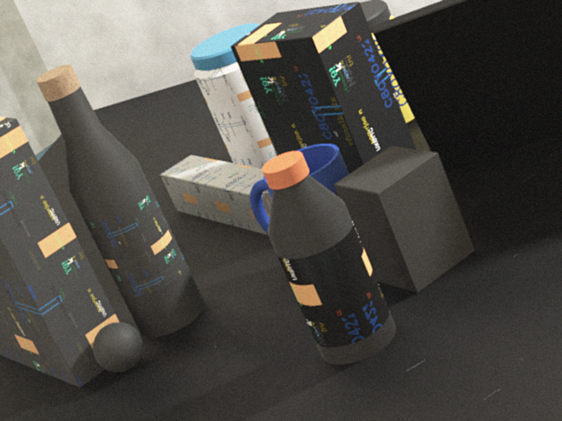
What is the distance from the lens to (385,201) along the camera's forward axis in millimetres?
1003

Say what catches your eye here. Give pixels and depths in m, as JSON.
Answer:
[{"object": "ball", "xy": [118, 346], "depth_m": 1.081}, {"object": "box", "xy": [406, 217], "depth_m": 1.015}]

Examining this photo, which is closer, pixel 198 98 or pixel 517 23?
pixel 517 23

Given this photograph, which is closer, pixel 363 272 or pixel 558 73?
pixel 363 272

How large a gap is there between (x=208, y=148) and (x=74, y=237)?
43.5 cm

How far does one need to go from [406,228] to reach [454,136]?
16.1 centimetres

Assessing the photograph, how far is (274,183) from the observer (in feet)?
3.082

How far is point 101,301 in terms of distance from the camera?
111.2 centimetres

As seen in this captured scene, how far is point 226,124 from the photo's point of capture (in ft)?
4.320

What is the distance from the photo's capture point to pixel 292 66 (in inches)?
45.82

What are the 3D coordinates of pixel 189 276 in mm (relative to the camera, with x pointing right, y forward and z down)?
(-76, 1141, 55)

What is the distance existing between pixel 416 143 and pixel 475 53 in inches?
9.36

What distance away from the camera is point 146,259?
110.9cm

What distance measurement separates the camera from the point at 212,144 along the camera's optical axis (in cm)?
151.6

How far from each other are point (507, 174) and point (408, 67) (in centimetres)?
15.3

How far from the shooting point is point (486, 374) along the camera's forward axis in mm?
897

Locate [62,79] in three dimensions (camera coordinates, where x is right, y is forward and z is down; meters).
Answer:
(-0.168, 1.064, -0.101)

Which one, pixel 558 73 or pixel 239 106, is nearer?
pixel 558 73
